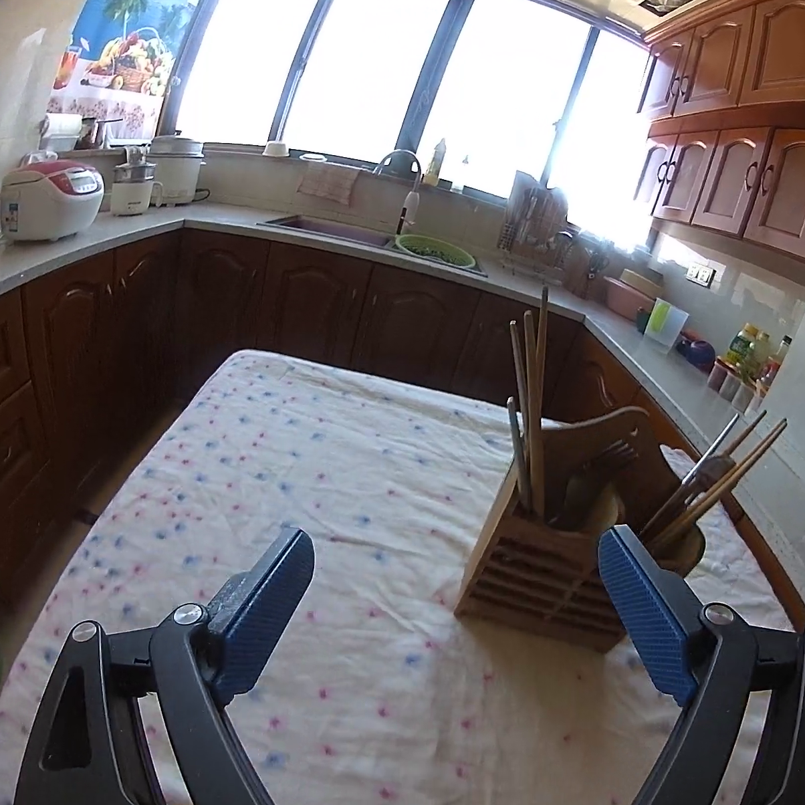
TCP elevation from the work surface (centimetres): 18.0
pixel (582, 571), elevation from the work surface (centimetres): 8.8
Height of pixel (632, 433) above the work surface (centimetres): 16.5
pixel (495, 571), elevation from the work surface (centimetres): 6.1
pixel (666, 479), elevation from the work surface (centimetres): 14.3
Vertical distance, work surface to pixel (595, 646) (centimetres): 0.0
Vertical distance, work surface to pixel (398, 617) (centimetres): 0.0
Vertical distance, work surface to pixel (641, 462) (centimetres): 14.8
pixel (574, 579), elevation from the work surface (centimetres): 7.7
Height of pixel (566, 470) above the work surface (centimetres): 12.3
